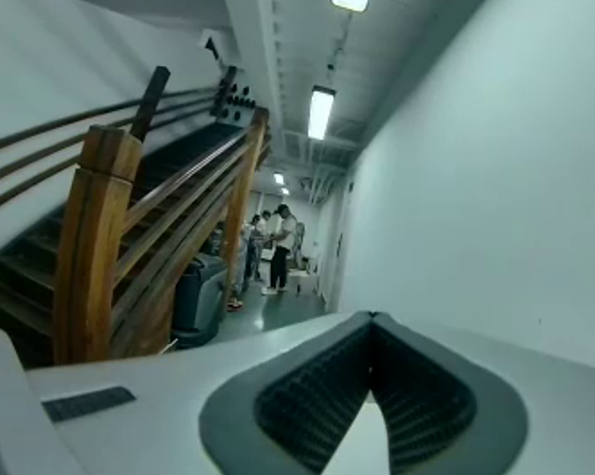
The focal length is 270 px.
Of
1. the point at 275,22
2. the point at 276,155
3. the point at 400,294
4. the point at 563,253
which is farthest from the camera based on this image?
the point at 276,155

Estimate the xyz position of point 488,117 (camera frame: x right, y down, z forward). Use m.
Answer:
(0.614, -0.383, 0.676)

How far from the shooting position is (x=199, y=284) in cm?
222.5

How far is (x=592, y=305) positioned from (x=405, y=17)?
1.815 metres

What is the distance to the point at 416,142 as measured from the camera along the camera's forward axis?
1338 mm

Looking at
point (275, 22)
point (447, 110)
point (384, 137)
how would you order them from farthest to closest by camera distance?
point (384, 137) → point (275, 22) → point (447, 110)

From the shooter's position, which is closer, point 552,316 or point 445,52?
point 552,316

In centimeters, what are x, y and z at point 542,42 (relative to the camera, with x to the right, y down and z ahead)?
(63.0, -51.1, 40.4)

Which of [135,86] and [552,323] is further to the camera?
[135,86]

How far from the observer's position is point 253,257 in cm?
379.4

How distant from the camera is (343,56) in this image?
1891 mm

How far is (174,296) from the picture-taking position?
219.5 cm

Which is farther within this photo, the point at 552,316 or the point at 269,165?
the point at 269,165

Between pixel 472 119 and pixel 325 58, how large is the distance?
1.687m

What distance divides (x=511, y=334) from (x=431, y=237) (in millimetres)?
583

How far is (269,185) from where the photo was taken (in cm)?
395.9

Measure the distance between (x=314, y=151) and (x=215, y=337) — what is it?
2.529 metres

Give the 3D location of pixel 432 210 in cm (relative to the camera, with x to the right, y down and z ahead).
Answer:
(57.3, -10.3, 105.4)

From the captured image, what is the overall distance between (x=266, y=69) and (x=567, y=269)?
2423 mm

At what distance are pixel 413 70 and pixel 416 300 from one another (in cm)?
155.7

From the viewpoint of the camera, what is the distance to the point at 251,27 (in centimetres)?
155.8

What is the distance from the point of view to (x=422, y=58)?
1383mm

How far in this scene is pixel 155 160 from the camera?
3.332 meters
